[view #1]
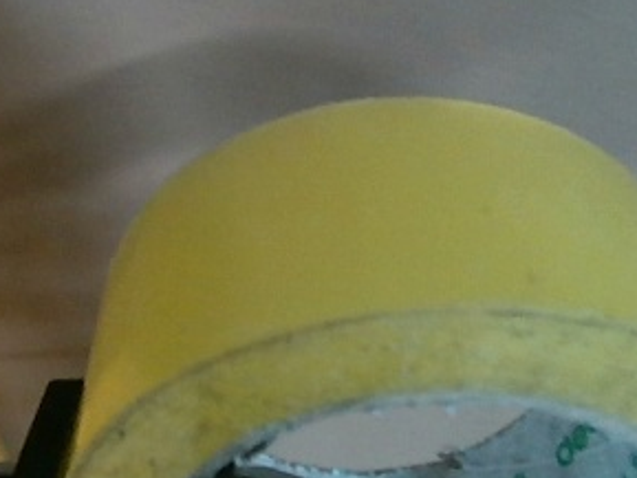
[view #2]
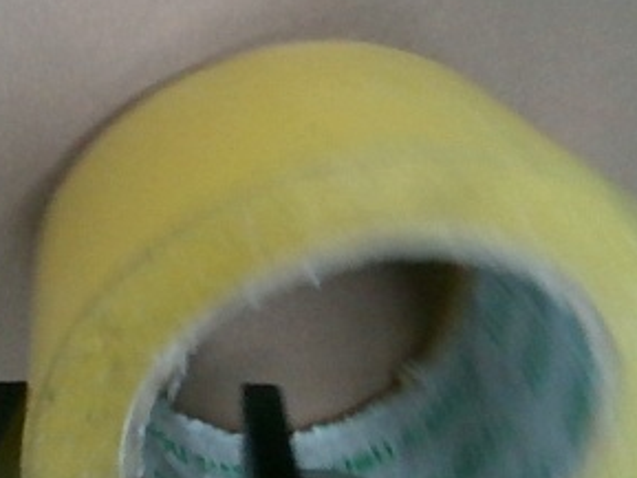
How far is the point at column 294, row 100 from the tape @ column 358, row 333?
6.7 centimeters

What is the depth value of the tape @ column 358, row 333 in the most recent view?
18.9 centimeters

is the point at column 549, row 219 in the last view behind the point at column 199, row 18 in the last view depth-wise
No

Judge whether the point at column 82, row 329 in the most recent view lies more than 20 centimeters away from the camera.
No

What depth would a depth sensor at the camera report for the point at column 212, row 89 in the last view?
14.9 centimeters

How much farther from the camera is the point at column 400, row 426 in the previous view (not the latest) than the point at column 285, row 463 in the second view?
12.9 centimeters

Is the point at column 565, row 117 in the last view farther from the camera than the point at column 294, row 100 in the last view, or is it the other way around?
The point at column 565, row 117 in the last view

